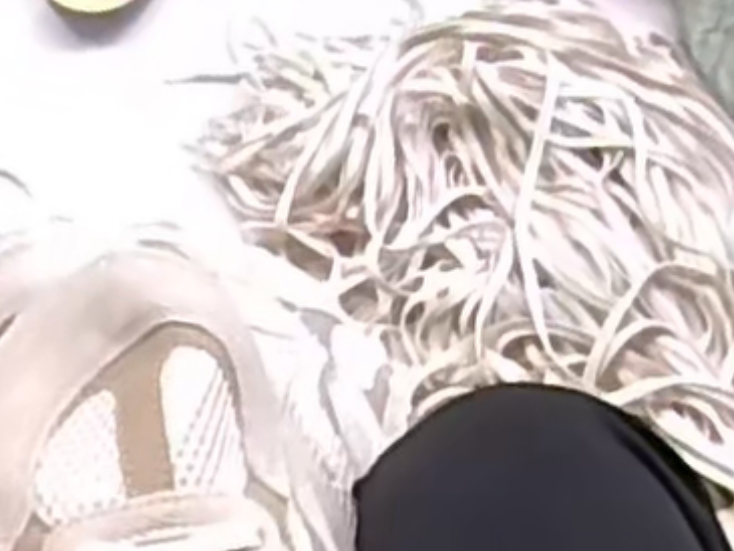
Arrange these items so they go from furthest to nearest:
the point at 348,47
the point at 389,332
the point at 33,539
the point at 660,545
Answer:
the point at 348,47, the point at 389,332, the point at 660,545, the point at 33,539

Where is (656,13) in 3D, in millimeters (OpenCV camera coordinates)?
(219, -199, 1022)

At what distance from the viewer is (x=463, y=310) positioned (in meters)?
0.86

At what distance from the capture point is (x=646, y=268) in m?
0.83

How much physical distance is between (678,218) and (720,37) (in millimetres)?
212

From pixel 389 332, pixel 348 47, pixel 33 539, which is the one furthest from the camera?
pixel 348 47

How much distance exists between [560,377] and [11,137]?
16.19 inches

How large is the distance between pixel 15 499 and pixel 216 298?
77 mm

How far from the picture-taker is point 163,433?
1.133ft

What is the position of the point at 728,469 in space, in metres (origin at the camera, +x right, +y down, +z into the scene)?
(0.206, 0.110, 0.776)

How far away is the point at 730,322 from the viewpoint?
32.45 inches

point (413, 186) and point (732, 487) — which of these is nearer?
point (732, 487)

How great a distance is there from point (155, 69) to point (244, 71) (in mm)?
70

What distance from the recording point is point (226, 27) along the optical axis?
1.04 metres

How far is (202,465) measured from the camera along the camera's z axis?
348 millimetres

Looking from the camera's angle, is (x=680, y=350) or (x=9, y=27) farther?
(x=9, y=27)

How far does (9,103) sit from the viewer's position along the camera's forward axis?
96.4cm

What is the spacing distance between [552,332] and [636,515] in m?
0.44

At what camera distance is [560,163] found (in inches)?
34.75

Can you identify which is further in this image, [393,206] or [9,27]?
[9,27]

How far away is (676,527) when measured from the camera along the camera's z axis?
0.40m

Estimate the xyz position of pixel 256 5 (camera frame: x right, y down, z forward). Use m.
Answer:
(-0.086, -0.210, 1.046)
